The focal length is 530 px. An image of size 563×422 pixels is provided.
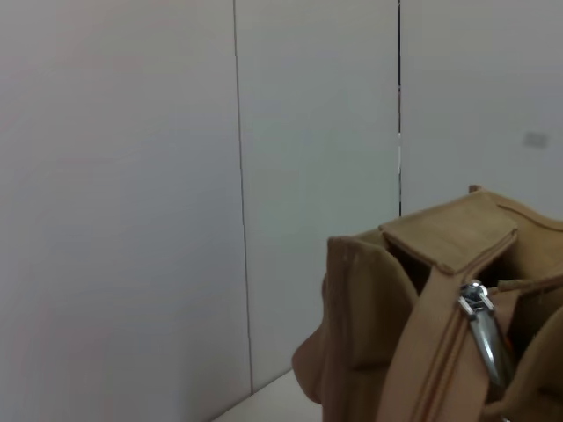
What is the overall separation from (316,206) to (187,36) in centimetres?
27.5

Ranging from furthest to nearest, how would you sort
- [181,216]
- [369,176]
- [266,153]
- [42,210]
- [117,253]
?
[369,176], [266,153], [181,216], [117,253], [42,210]

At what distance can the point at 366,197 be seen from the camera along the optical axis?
0.792 metres

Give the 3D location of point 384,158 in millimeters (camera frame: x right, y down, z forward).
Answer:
(171, -86, 839)

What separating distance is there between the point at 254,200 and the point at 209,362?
17.3 centimetres

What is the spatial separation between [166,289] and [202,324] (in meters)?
0.063

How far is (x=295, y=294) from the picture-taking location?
25.51 inches

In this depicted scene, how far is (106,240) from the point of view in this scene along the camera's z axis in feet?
1.396

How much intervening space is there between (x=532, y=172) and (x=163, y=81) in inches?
22.26

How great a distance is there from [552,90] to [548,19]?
0.097 metres

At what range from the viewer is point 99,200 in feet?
1.372

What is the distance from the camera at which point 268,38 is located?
1.943 ft

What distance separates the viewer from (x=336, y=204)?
0.721 meters

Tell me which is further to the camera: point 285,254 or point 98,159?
point 285,254

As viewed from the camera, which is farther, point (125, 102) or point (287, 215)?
point (287, 215)

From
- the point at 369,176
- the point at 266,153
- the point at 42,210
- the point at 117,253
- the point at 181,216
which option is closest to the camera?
the point at 42,210

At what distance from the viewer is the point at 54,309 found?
39.2 centimetres

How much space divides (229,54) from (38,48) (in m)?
0.206

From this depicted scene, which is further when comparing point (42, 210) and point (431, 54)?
point (431, 54)

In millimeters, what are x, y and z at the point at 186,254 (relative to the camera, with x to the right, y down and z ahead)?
(-82, 38, 496)

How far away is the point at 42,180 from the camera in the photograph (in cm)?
38.1

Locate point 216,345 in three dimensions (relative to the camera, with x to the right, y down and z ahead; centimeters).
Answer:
(-5.9, 13.2, 53.7)

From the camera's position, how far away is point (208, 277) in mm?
522
